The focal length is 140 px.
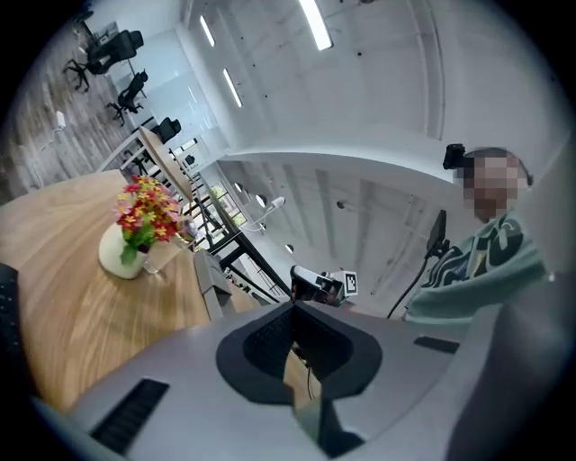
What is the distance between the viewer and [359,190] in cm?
297.8

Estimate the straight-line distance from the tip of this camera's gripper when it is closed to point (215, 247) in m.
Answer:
0.927

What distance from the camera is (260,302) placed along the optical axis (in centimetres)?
111.2

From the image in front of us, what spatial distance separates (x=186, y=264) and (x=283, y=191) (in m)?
5.742

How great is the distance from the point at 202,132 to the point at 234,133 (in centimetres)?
109.5

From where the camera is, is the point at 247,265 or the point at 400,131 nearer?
the point at 400,131

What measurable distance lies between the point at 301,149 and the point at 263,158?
1063mm

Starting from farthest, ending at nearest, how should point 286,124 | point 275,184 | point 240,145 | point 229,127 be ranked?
point 275,184 → point 240,145 → point 229,127 → point 286,124

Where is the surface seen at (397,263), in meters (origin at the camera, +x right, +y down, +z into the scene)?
(2.984, 0.830, 3.174)

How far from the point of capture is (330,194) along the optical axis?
3.905 m

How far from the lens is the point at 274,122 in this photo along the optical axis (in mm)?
3489

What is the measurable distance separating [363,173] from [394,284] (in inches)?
176.00

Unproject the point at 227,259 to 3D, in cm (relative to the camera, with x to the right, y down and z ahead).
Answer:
(-47.6, 19.9, 96.8)

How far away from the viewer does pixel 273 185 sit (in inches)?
244.89

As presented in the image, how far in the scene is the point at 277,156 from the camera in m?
2.015

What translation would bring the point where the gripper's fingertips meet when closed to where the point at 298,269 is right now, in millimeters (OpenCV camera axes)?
(11, 29, 193)

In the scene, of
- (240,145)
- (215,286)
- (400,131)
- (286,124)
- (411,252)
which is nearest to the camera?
(215,286)

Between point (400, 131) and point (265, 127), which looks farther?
point (265, 127)

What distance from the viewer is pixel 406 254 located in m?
2.736

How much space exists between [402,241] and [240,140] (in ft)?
19.439

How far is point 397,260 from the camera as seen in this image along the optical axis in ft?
10.234

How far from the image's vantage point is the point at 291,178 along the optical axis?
5042 millimetres

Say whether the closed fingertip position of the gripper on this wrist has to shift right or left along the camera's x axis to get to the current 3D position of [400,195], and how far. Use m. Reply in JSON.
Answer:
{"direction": "right", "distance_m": 2.154}

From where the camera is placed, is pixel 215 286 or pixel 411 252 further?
pixel 411 252

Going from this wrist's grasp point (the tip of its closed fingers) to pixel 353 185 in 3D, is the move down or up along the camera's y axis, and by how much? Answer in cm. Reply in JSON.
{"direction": "up", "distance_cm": 123.8}

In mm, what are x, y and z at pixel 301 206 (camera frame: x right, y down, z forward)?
(519, -1181, 5866)

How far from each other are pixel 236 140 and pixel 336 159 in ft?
14.829
